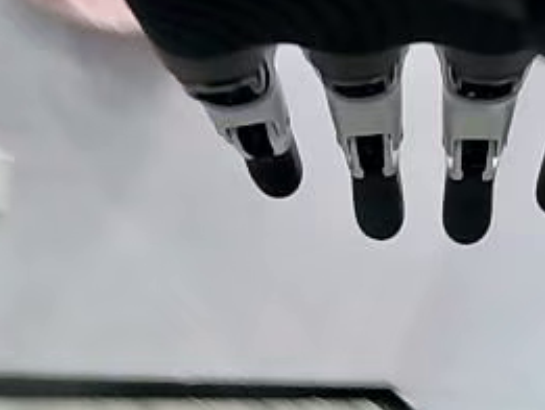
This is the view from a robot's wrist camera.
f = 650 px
- Which one is more distant from the lens: point <243, 84> or point <541, 371>?
A. point <541, 371>
B. point <243, 84>
- A
- From this vantage point, how far off is point <393, 218>?
A. 41 cm
B. 20 cm
- B
- Tell me the distance from the viewpoint to point <464, 385>.
A. 162 cm
B. 110 cm
- B
- Does point <280, 166> or point <197, 329> sit farther from the camera?
A. point <197, 329>
B. point <280, 166>
- A
